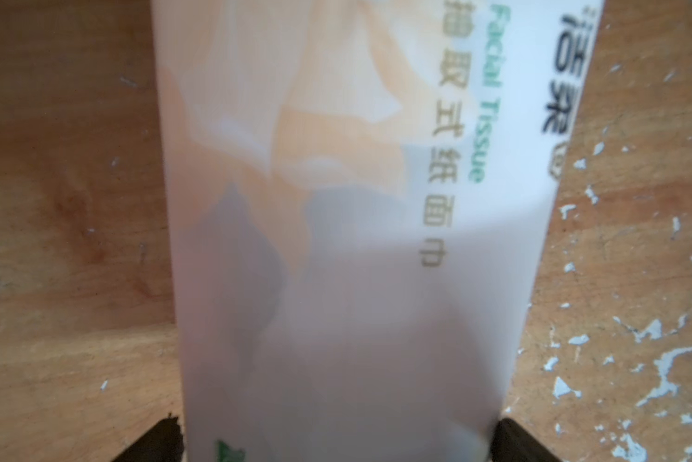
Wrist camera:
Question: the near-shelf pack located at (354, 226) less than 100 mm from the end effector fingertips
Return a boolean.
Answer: true

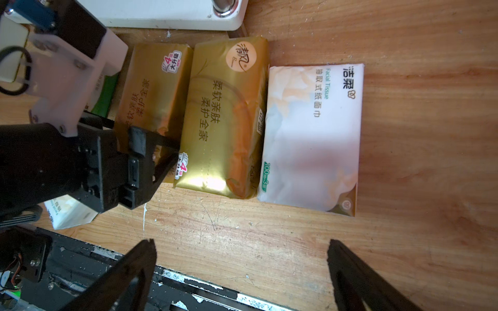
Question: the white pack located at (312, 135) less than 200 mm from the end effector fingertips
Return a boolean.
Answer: true

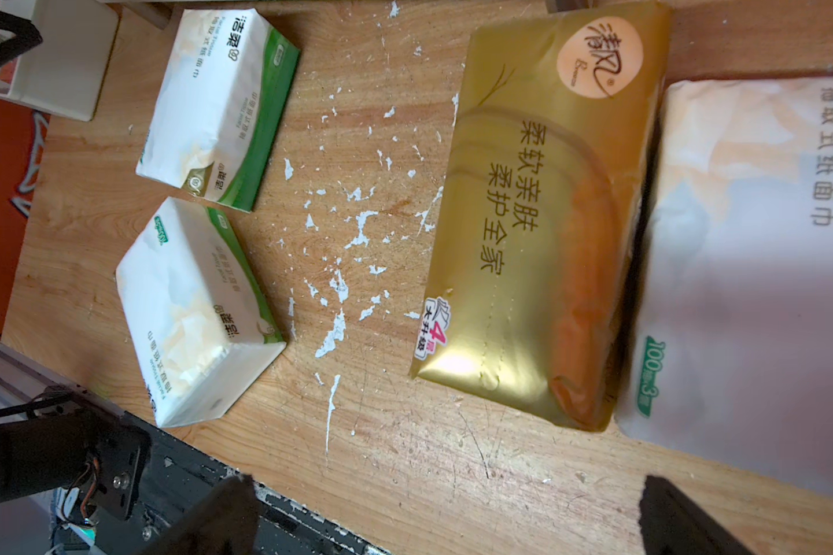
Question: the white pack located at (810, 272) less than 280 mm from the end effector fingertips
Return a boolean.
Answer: true

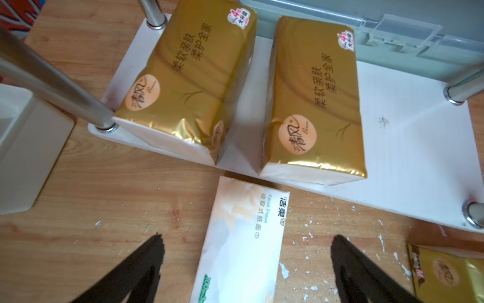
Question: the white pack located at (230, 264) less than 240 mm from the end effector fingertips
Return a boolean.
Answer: true

